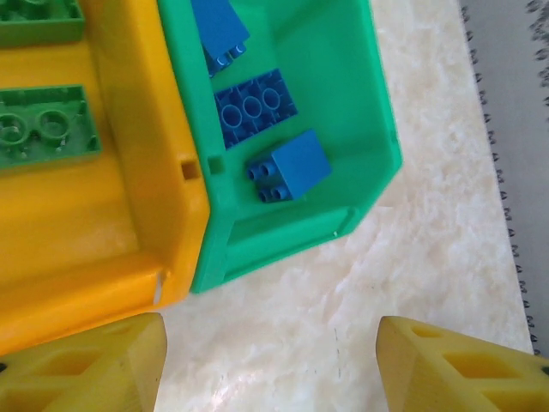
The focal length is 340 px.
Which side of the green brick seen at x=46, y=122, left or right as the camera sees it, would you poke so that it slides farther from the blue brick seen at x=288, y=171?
right
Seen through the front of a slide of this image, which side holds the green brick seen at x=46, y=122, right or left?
left
